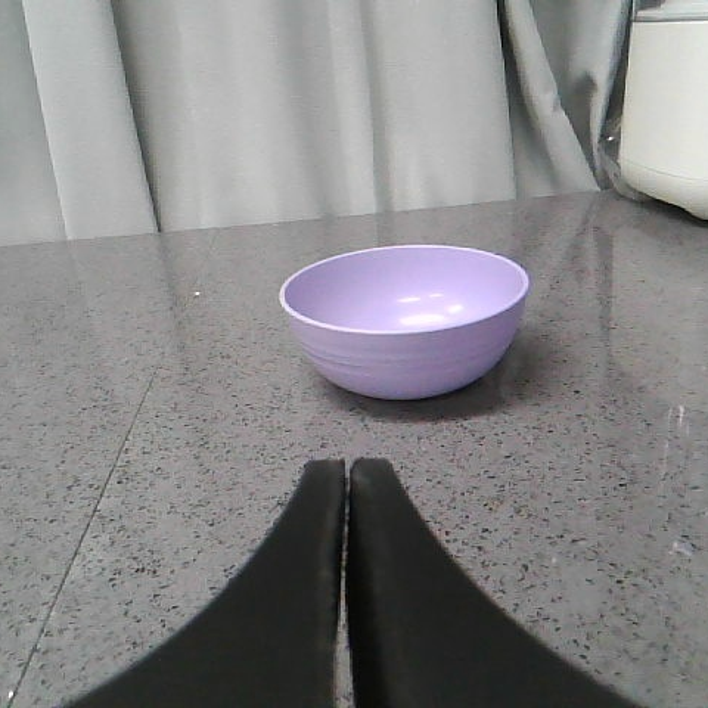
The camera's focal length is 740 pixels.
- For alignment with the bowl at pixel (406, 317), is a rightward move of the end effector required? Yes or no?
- Yes.
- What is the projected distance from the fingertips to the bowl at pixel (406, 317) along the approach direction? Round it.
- 32 centimetres.
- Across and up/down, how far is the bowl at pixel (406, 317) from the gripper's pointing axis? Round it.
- Right 4 centimetres and down 8 centimetres.
